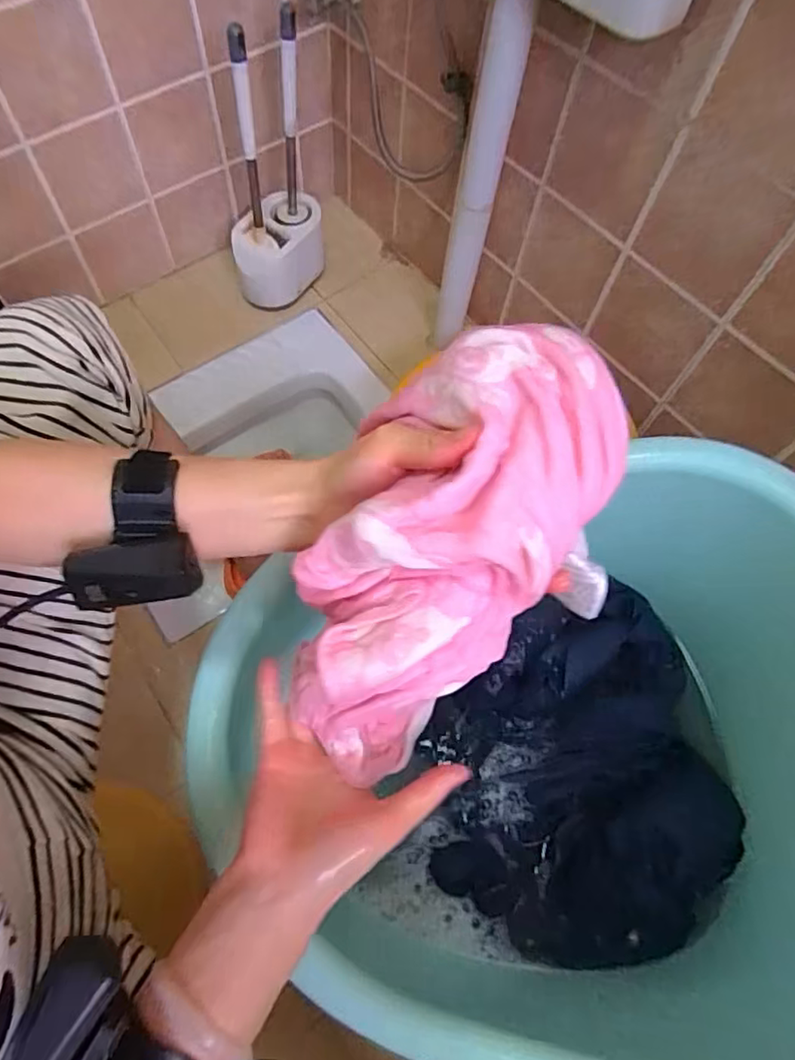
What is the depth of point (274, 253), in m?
1.038
